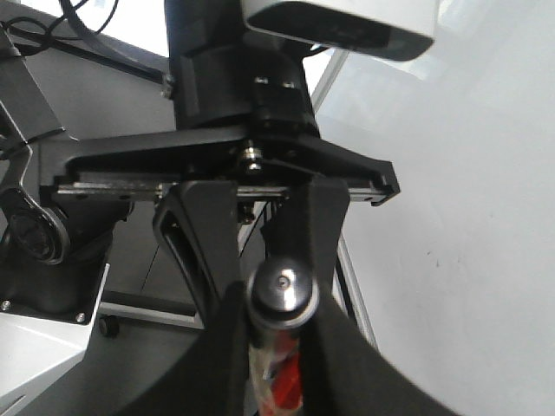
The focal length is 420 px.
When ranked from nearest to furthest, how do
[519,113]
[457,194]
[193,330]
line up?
1. [519,113]
2. [457,194]
3. [193,330]

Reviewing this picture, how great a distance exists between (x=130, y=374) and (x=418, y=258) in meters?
0.976

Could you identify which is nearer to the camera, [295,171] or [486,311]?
[295,171]

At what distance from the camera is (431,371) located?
390mm

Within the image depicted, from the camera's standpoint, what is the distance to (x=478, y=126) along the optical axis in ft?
1.370

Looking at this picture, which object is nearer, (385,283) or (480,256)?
(480,256)

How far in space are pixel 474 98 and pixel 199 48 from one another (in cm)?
34.7

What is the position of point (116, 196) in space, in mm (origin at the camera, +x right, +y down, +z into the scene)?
(-61, -1, 159)

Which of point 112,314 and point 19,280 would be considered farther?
point 112,314

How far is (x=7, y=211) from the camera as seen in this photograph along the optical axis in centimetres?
37.0

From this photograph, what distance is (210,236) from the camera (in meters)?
0.147

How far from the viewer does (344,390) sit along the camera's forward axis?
0.067 meters

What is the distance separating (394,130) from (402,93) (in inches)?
2.00

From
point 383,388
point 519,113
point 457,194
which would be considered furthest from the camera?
point 457,194

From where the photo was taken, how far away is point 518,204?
0.353 m

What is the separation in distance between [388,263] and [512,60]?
242 mm

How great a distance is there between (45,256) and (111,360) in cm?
89.6

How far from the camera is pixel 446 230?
419 mm

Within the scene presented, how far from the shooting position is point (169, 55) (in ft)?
0.637

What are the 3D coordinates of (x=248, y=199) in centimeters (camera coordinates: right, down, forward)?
(-1.5, 0.0, 19.4)

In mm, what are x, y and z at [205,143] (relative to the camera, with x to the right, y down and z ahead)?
(-28, -21, 160)

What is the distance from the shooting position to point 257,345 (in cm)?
9.9

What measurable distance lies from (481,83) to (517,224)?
15.9 cm
